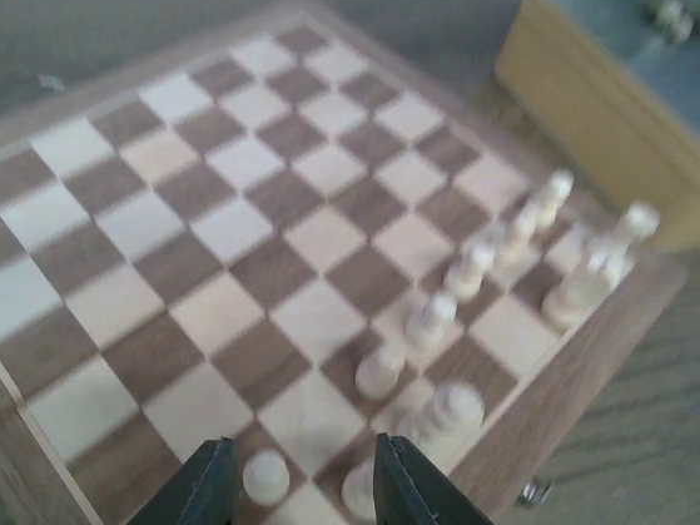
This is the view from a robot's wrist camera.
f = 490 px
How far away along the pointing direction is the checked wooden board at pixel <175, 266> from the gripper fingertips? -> 12.5 centimeters.
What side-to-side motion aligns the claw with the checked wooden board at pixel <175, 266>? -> 5.6 centimeters left.
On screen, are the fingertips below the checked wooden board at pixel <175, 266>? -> Yes.
